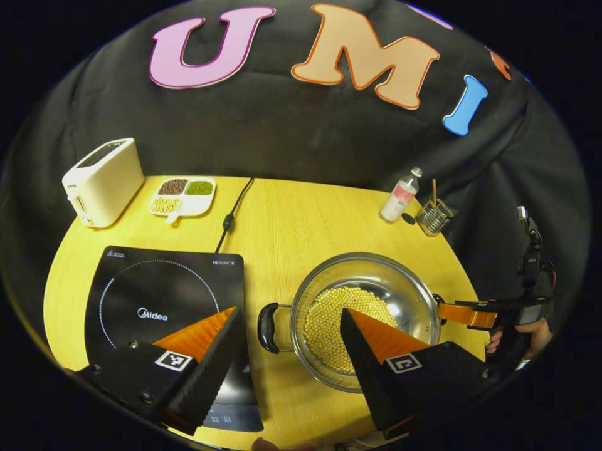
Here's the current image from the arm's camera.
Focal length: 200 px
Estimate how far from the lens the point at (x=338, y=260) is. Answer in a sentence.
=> The depth is 0.304 metres.
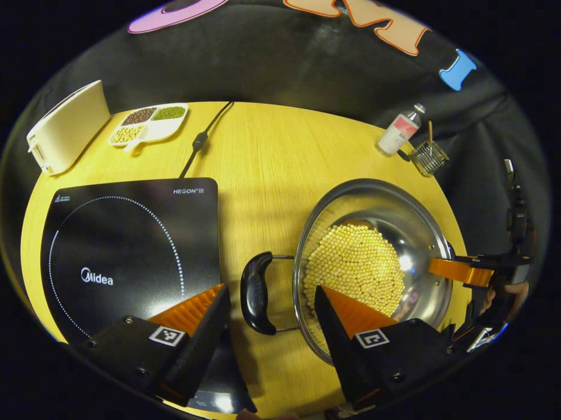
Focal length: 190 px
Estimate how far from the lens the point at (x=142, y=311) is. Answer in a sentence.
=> The depth is 0.109 metres.
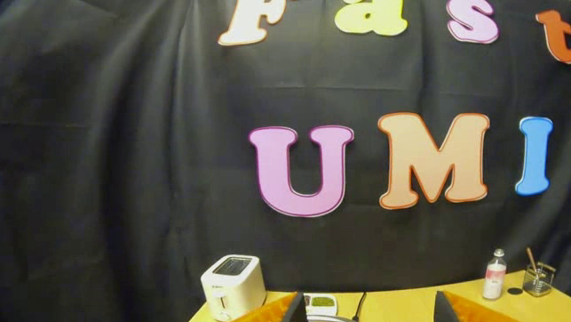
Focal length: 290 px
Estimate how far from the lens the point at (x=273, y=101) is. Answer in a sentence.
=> The depth is 0.851 metres.
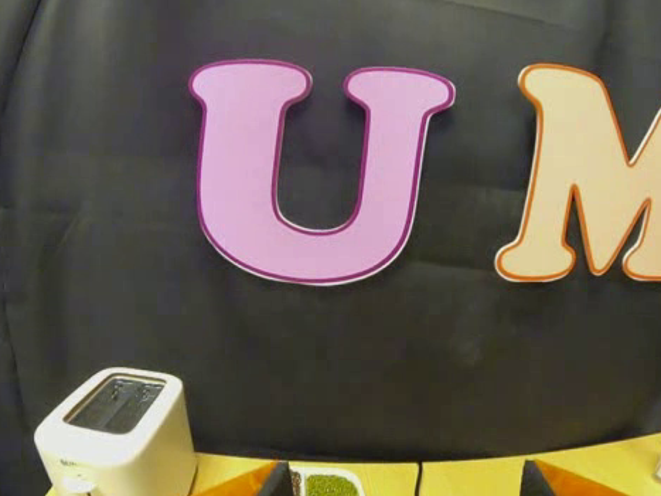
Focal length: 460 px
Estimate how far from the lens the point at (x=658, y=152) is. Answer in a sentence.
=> The depth is 0.484 metres.
